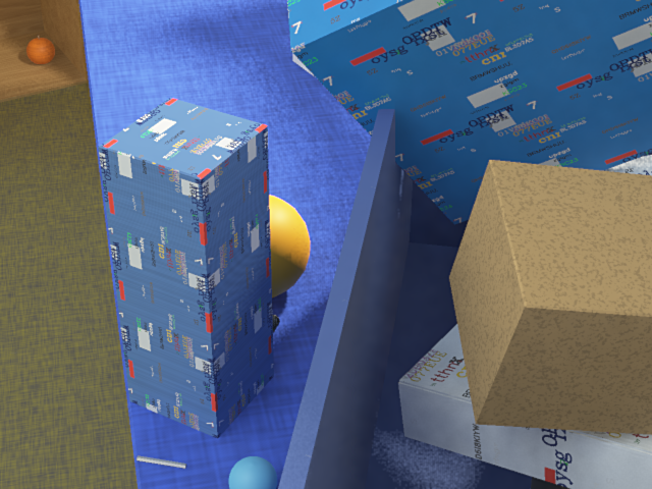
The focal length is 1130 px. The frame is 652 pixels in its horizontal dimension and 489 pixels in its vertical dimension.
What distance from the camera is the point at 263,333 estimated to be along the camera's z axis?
742 millimetres

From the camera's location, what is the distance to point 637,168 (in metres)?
0.695

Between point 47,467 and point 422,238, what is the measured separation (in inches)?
36.79

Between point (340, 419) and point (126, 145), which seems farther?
point (126, 145)

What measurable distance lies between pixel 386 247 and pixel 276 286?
16.3cm

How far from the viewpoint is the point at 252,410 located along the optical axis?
750 millimetres

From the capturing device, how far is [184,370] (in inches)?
27.86

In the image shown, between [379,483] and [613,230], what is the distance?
0.882ft

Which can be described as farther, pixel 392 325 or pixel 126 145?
pixel 392 325

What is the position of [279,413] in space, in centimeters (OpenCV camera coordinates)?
(-3.1, 11.1, 74.8)

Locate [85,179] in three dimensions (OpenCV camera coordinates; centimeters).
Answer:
(-48.3, -13.0, 227.5)

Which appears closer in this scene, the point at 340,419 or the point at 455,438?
the point at 340,419

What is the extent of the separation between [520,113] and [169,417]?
30.0cm

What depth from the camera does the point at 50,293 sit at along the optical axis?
196.9cm

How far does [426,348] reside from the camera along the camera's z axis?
2.617ft

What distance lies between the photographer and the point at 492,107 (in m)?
0.638

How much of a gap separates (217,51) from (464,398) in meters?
0.714

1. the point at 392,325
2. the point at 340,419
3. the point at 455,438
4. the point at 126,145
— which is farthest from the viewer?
the point at 392,325

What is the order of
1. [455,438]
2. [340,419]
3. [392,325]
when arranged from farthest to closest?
[392,325], [455,438], [340,419]

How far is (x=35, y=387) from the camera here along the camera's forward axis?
177.3 cm

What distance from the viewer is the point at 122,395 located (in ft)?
5.770

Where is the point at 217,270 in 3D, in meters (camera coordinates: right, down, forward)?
(-0.063, 0.015, 0.661)

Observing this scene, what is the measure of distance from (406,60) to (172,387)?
26.6 centimetres
